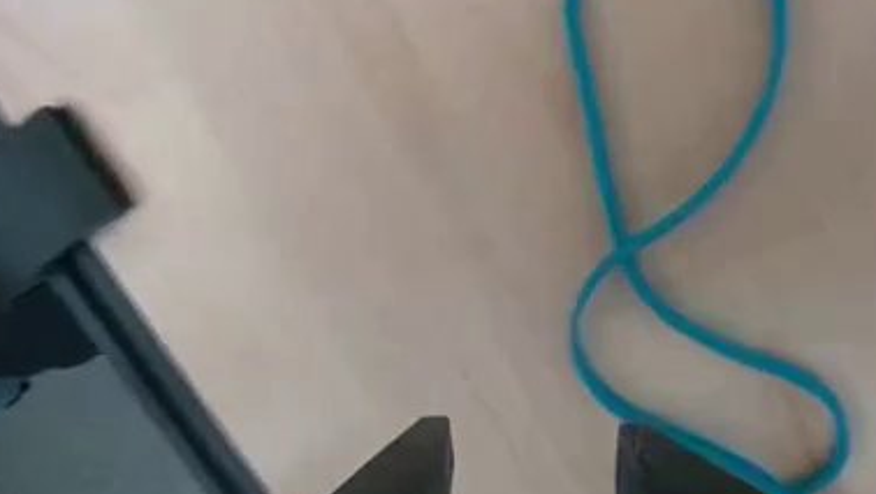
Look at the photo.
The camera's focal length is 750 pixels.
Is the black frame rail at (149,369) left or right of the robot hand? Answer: left
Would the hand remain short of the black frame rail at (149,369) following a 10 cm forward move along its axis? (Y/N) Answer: N
